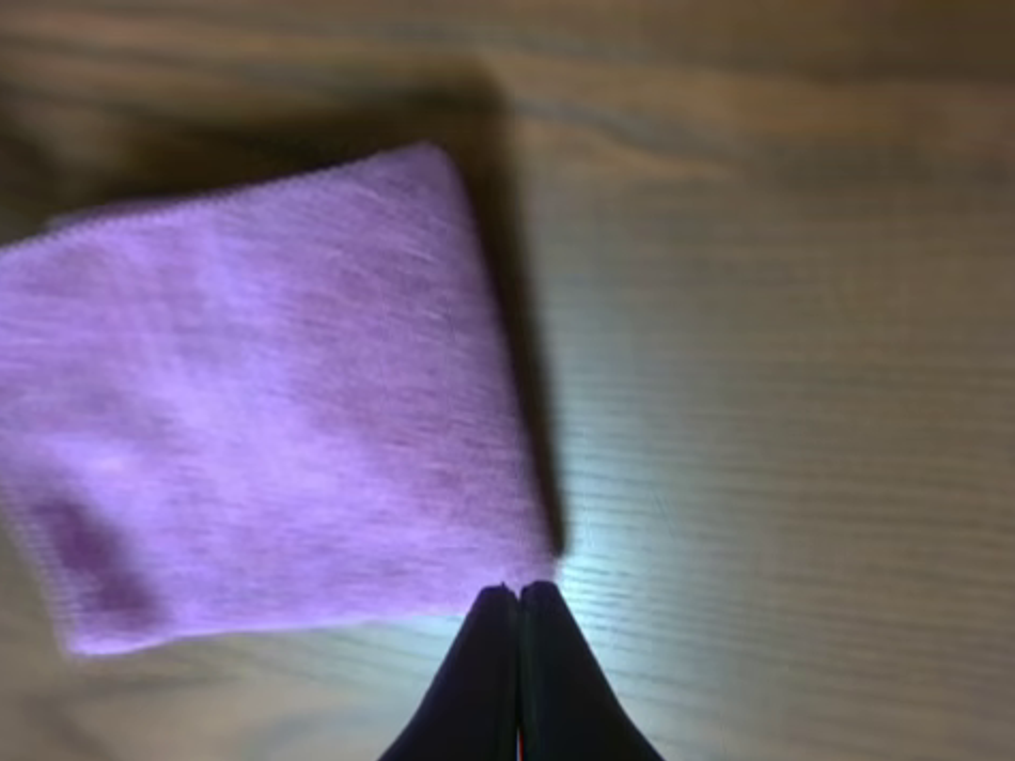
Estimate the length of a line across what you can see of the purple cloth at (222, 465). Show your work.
Actual span: about 12.1 cm
Endpoints: (163, 201), (259, 629)
Span in pixels = sqrt((259 - 163)^2 + (629 - 201)^2) = 439 px
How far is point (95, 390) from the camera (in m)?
0.184
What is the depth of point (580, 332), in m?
0.184
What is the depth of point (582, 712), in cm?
6.1
